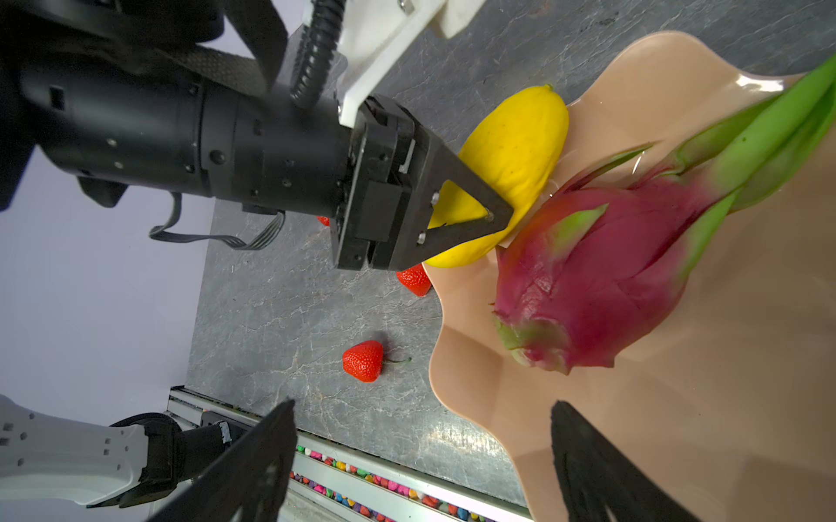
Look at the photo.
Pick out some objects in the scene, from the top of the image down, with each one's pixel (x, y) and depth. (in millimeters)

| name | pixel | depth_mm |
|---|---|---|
| pink dragon fruit | [594, 271] | 138 |
| red strawberry | [364, 361] | 288 |
| pink scalloped tray | [728, 406] | 150 |

